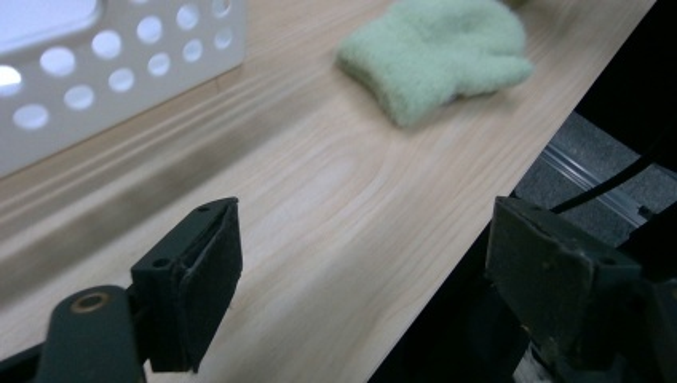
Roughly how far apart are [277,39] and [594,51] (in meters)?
0.230

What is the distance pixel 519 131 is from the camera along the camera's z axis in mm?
191

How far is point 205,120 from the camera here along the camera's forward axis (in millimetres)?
151

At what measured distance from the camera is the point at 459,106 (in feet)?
0.628

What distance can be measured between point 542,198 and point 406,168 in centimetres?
117.3

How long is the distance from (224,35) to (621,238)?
140.9 cm

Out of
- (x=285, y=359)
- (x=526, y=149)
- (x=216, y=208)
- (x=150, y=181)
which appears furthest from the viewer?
(x=526, y=149)

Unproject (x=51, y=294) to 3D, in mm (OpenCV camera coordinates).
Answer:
(-89, 32, 107)

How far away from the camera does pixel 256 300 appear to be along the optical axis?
0.389 ft

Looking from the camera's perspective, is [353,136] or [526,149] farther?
[526,149]

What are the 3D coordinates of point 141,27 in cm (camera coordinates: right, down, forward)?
(-6.6, -5.5, 11.6)

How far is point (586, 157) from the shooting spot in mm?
1290

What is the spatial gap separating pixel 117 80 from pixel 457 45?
16.2cm

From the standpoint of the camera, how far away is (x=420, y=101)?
16.7 cm

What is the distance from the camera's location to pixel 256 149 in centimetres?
15.0

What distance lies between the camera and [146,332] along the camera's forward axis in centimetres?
6.3

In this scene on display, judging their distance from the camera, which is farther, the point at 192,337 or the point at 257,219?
the point at 257,219
